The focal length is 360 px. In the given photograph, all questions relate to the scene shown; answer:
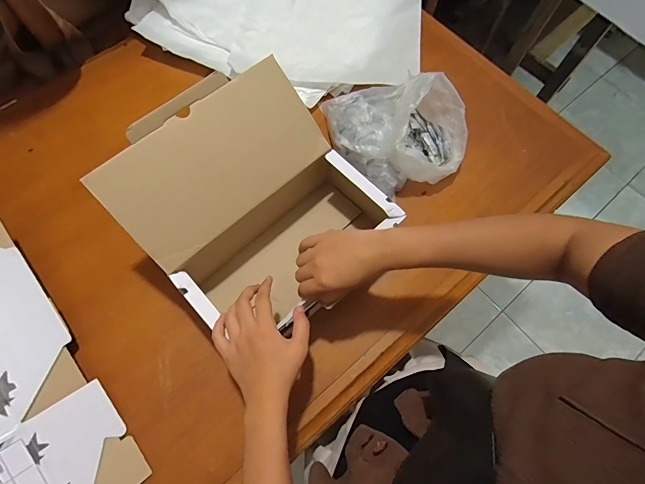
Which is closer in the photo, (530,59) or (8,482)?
(8,482)

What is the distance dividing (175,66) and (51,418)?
59.2 centimetres

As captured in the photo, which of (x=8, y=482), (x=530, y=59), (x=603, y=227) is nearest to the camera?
(x=603, y=227)

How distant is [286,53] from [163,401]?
2.024 feet

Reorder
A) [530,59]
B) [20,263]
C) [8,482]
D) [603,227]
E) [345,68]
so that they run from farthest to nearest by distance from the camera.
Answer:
[530,59], [345,68], [20,263], [8,482], [603,227]

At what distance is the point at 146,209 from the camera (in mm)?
439

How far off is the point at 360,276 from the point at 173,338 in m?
0.303

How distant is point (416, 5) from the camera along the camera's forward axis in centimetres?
66.3

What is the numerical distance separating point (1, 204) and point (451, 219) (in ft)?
2.381

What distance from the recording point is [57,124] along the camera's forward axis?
0.662 meters

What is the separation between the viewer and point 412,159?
0.533 metres

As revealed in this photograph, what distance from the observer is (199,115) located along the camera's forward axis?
0.450 metres

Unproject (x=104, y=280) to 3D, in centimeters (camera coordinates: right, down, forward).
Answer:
(-33.1, 5.9, 55.3)

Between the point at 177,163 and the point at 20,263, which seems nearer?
the point at 177,163

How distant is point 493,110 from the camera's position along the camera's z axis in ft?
2.153

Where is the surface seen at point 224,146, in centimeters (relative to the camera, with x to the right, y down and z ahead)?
(-12.9, -12.6, 47.5)

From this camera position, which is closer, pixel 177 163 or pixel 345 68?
pixel 177 163

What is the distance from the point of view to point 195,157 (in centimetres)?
46.0

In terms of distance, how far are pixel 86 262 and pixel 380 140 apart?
1.599ft

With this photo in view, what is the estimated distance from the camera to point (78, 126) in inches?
26.11

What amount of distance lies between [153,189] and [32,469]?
1.151 ft

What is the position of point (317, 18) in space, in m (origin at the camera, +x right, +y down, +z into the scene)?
(-0.009, -0.437, 0.702)

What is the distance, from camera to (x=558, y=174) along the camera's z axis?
2.026ft
